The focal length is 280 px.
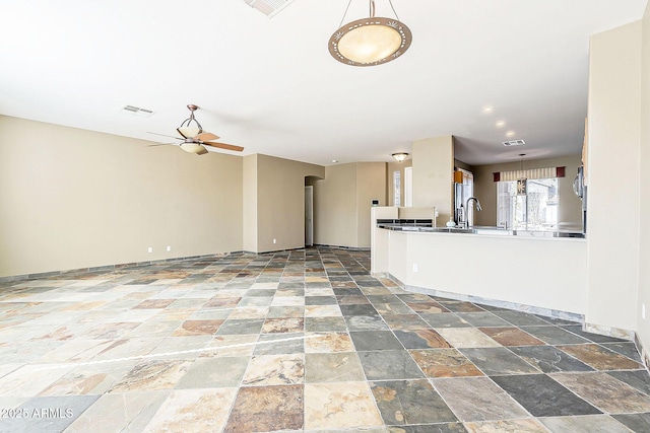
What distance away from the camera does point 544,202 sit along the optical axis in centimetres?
877

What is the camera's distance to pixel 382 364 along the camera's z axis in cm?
224

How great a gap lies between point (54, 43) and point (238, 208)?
584cm

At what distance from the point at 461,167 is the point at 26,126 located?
11.0 meters

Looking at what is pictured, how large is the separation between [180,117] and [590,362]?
247 inches

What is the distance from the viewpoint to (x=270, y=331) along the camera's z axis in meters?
2.91

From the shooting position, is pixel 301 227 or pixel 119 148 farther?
pixel 301 227

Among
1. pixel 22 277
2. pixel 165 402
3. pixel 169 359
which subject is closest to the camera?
pixel 165 402

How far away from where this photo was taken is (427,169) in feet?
21.4

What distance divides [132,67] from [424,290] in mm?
4891

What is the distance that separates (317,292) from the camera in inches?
170

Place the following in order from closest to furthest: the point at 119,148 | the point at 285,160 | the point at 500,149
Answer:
1. the point at 119,148
2. the point at 500,149
3. the point at 285,160

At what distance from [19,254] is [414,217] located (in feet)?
25.4

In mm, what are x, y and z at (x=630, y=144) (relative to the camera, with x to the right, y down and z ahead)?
(2870, -678, 2645)

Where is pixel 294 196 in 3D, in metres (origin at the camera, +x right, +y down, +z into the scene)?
(-1.01, -0.67, 9.21)

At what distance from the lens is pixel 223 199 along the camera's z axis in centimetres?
822

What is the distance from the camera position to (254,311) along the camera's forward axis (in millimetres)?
3471

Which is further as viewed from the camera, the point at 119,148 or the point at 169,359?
the point at 119,148

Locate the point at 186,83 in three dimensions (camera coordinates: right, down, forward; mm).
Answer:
(-1871, -1795, 3795)

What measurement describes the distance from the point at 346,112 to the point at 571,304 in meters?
4.07

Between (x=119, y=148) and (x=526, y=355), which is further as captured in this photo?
(x=119, y=148)

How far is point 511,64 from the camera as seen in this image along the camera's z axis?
10.9ft

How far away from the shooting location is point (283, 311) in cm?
347
